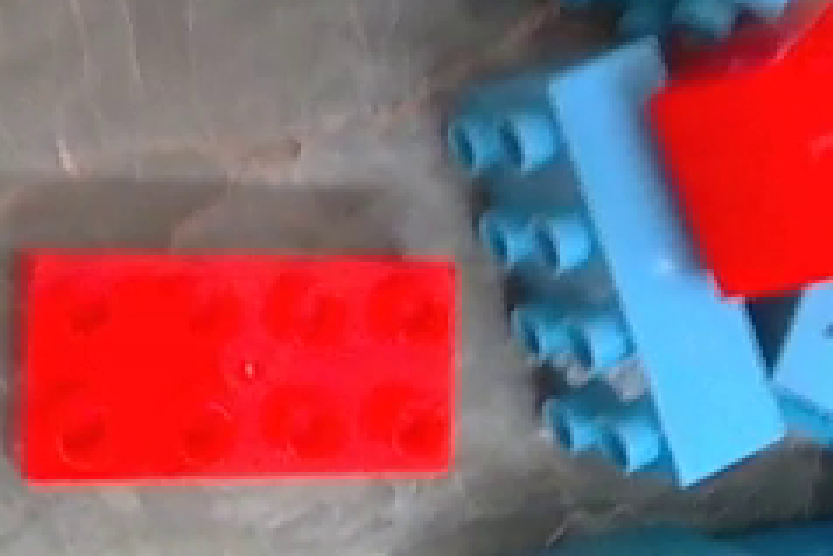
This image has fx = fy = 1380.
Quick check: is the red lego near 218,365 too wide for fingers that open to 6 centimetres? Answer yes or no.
No
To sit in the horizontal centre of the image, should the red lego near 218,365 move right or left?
Right
